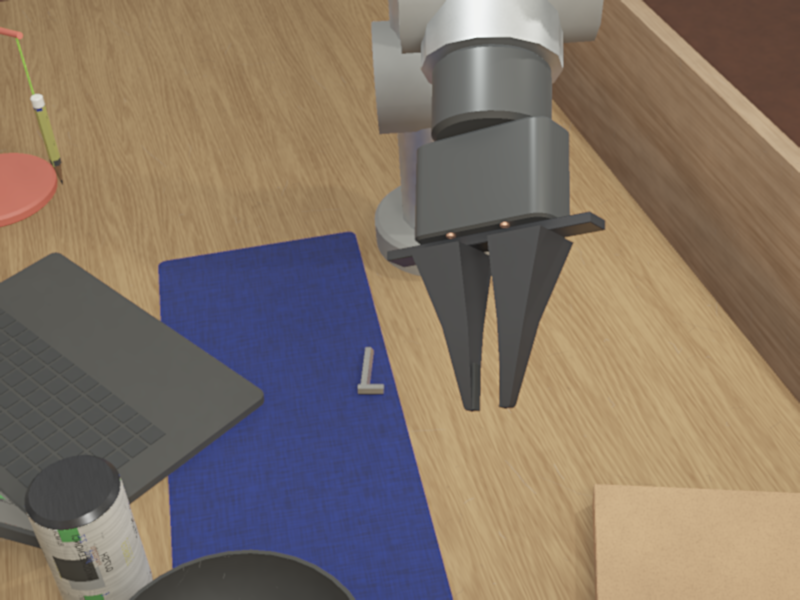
[INFO] nearer of the can seen at (87, 530) and the pencil seen at (47, 134): the can
[INFO] the hex key seen at (366, 375) z distance from camera: 101.7 cm
[INFO] the point at (489, 96) z distance from camera: 60.0 cm
